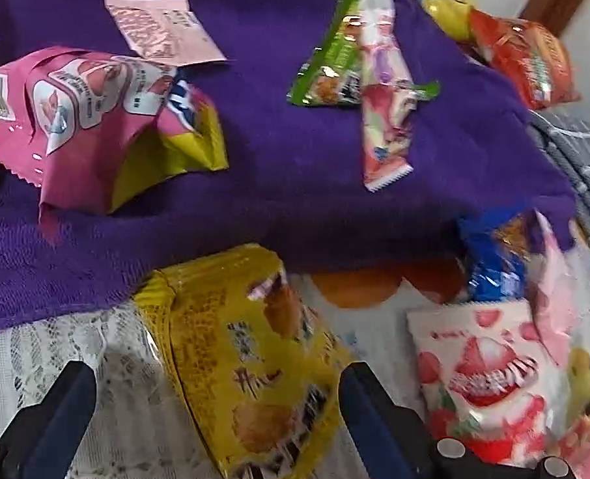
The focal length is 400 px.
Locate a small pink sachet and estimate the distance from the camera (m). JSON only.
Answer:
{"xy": [162, 28], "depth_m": 0.186}

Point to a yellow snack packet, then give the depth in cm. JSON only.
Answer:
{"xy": [250, 384], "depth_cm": 10.6}

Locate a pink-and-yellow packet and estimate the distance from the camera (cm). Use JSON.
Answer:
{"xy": [88, 123], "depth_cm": 9.4}

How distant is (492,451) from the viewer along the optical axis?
133 millimetres

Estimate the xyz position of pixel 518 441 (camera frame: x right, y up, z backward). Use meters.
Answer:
(0.102, -0.083, -0.138)

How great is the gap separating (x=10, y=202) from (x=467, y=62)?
30.6cm

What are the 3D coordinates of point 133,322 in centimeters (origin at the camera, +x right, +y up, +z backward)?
(-5.5, -2.9, -12.6)

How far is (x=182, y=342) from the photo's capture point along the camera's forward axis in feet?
0.344

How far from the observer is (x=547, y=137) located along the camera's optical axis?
28.3 cm

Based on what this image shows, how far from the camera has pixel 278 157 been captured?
18.5cm

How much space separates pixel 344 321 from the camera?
155mm

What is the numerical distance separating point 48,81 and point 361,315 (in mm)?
139

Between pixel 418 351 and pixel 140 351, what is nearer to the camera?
pixel 140 351

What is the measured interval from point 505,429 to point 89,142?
0.608ft

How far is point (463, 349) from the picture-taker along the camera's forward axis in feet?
0.503

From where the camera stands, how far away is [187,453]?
0.112 meters

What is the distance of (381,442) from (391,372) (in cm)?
7.2

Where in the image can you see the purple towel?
[289,201]

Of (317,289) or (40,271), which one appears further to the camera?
(317,289)

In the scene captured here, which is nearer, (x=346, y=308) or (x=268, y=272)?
(x=268, y=272)

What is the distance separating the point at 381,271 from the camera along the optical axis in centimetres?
17.1
